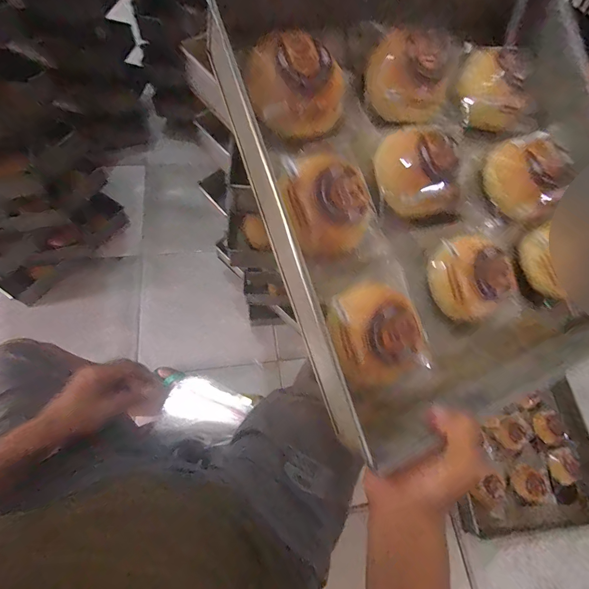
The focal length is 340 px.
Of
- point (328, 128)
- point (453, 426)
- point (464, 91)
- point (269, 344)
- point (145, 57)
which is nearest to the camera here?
point (453, 426)

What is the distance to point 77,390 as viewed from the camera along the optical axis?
46.7 centimetres

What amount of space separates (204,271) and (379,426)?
2.889ft

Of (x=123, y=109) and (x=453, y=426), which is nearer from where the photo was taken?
(x=453, y=426)

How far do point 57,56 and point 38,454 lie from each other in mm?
1080

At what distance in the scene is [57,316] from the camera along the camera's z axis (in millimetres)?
1028

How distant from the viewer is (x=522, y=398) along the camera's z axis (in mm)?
997

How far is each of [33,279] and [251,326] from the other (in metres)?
0.640

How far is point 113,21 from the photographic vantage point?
1.039m

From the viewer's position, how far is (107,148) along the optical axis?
4.222 ft

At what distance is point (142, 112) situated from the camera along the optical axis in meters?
1.289

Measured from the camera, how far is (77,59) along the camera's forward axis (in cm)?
101.4

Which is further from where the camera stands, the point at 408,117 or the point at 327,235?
the point at 408,117

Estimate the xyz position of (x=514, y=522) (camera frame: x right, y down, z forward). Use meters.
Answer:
(0.550, 0.570, 0.849)

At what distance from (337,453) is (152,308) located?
843 mm

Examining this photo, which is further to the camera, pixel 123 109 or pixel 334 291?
pixel 123 109

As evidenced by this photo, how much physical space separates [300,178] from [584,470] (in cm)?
114.5

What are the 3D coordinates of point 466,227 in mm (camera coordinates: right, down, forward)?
(187, -73, 368)

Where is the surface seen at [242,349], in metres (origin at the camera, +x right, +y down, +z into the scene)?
(-0.155, 0.165, 1.021)

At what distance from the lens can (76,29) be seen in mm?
959

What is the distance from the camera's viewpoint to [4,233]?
0.850 metres

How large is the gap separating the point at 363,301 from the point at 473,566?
90.3cm

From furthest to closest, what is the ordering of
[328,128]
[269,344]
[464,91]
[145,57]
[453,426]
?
[145,57], [269,344], [464,91], [328,128], [453,426]
